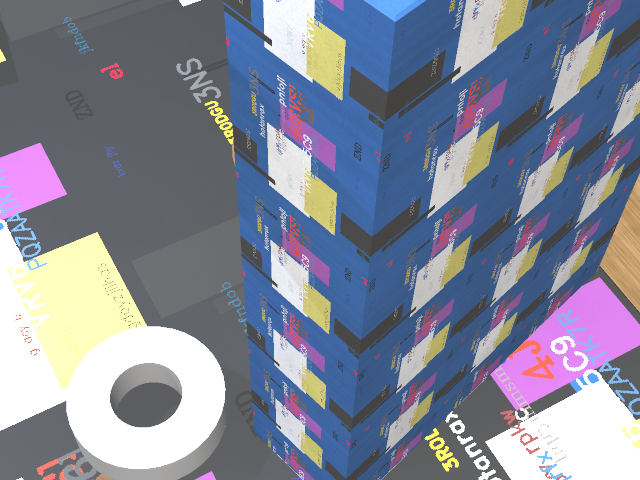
How far is point (193, 448) from me, looking through this camera? [centimetres]
=> Approx. 44.2 centimeters.
How far is point (53, 444) from me, looking through this camera? [centimetres]
=> Approx. 46.2 centimeters.
How far is point (410, 51) from me, looking through this camera? [centimetres]
=> Approx. 22.5 centimeters.
How far is point (482, 274) from me, looking through this camera? [centimetres]
=> Approx. 37.3 centimeters.
How far is point (344, 386) from me, looking through this camera? [centimetres]
=> Approx. 35.2 centimeters.
How far is point (583, 379) from me, looking through this camera? [centimetres]
=> Approx. 48.7 centimeters.
From where this photo was taken, how far away is point (7, 281)? [centimetres]
=> Approx. 51.2 centimeters.
